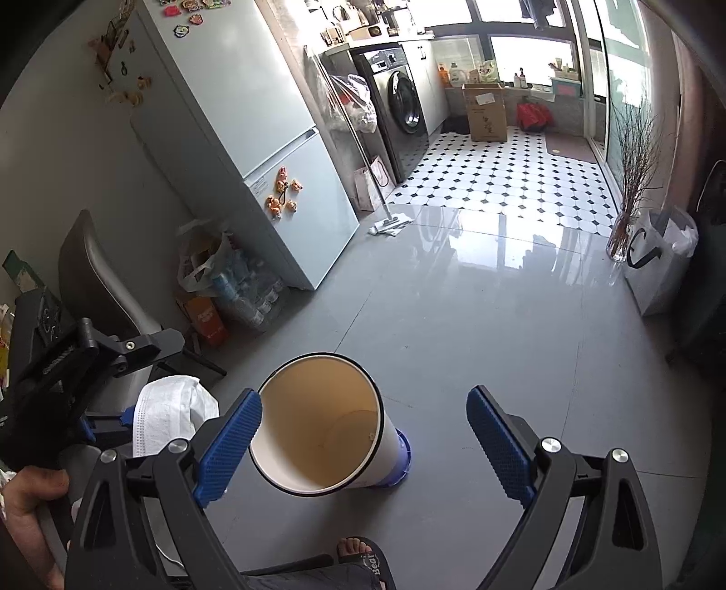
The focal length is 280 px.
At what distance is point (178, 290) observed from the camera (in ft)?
3.700

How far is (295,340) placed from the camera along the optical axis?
42.10 inches

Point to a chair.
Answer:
[95, 282]

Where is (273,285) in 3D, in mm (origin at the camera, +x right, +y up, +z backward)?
(-387, 114, -1162)

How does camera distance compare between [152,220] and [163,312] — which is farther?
[163,312]

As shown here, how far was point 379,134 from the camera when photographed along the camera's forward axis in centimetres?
127.7

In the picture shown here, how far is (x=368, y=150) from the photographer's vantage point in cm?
128.9

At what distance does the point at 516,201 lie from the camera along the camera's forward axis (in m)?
1.173

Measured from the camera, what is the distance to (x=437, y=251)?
1123 mm

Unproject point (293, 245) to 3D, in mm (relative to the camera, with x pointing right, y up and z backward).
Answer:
(-263, 250, -1018)

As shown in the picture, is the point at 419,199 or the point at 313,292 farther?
the point at 419,199

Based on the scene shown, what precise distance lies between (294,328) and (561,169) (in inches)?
70.98

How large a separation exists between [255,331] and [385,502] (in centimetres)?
87.1

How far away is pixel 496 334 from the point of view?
82.1 centimetres

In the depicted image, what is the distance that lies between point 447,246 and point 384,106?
0.851 meters

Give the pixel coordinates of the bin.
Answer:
(317, 421)

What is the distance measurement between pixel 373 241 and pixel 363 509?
1098mm

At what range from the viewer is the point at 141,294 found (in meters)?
0.967
